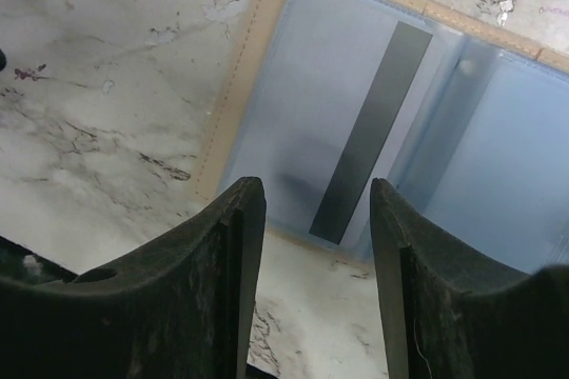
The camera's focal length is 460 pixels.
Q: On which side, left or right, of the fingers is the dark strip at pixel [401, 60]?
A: Easy: right.
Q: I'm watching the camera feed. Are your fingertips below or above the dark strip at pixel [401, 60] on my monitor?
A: The fingertips appear below the dark strip at pixel [401, 60] in the frame.
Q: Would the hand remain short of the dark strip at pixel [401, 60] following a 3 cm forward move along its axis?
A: Yes.
